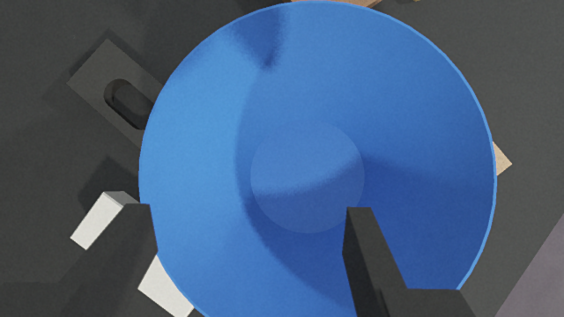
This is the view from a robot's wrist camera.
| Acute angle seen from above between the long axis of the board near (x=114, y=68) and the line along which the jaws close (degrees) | 40 |
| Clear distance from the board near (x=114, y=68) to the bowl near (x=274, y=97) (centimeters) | 5 |
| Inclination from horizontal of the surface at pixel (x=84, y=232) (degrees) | 0 |
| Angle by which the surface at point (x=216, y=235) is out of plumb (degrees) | 32 |
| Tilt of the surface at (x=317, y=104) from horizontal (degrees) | 56 |
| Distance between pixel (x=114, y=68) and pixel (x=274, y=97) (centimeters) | 13 |
